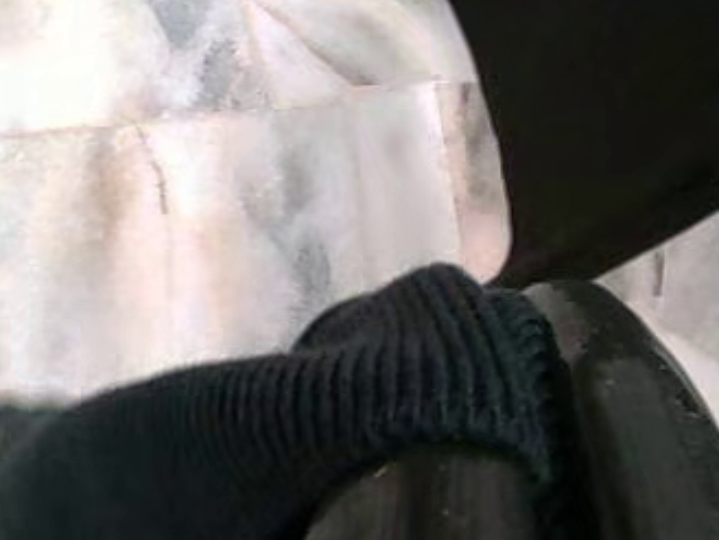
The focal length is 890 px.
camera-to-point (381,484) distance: 62mm
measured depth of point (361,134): 1034mm
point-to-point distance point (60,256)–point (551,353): 835mm
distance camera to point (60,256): 851mm
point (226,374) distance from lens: 81mm
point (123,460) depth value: 92mm
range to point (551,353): 74mm
